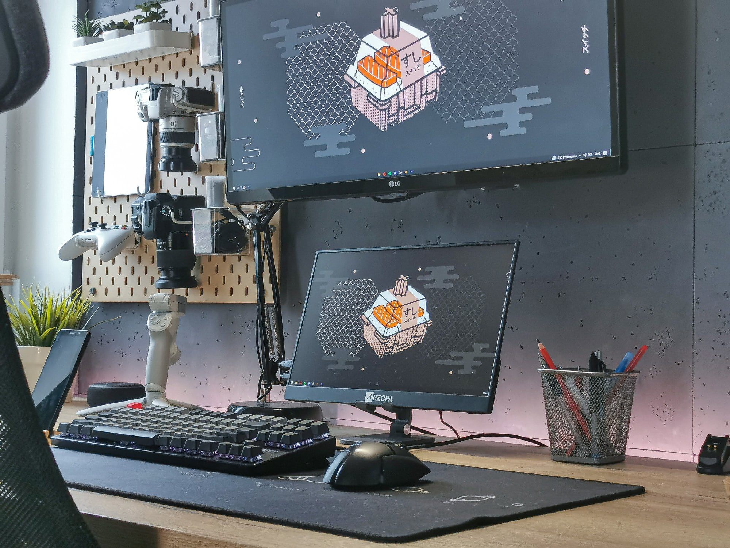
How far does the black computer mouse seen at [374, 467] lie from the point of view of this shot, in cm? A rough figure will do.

128 cm

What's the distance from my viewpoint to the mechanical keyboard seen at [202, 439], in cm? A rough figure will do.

141 cm

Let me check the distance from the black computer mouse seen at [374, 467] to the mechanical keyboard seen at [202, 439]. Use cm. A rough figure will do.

24 cm

